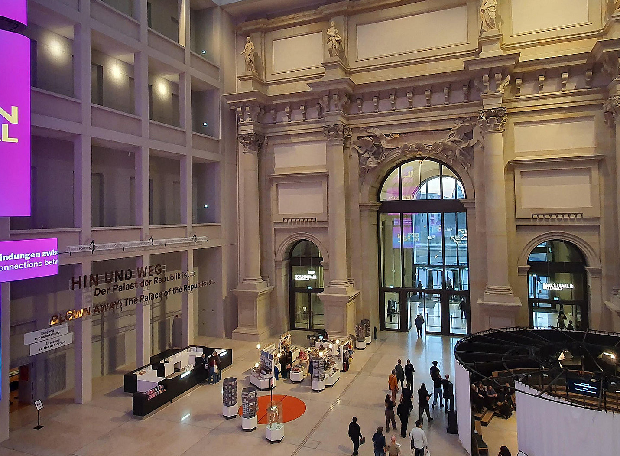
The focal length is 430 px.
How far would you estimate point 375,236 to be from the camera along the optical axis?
2053cm

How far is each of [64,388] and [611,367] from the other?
1684cm

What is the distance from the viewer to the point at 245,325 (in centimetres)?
2068

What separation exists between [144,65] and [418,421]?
1506 cm

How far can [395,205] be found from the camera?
20.6m

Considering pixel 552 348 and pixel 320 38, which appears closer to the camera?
pixel 552 348

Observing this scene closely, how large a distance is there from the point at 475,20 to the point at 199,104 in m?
13.4

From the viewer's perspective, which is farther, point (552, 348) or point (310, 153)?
point (310, 153)

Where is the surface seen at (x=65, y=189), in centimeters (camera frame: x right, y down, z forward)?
(-860, -137, 1525)

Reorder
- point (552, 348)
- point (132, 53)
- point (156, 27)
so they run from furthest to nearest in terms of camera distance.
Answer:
point (156, 27) > point (132, 53) > point (552, 348)

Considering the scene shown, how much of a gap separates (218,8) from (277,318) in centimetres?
1551

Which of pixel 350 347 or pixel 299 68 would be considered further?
pixel 299 68

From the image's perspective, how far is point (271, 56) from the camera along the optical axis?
70.7 ft

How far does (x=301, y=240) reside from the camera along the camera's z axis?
2136 centimetres

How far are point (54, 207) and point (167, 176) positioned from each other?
5.85 meters

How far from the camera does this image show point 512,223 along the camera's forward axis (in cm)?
1756

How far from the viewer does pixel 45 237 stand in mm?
12208

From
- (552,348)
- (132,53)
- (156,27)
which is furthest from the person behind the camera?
(156,27)

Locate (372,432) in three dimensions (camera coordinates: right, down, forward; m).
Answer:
(1.63, 5.28, 11.50)

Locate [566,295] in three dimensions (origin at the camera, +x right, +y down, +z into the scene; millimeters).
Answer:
(10318, 2683, 17509)

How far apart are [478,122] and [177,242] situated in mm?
13217

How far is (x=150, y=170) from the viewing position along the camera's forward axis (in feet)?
62.5

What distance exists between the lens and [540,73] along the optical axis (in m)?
16.7
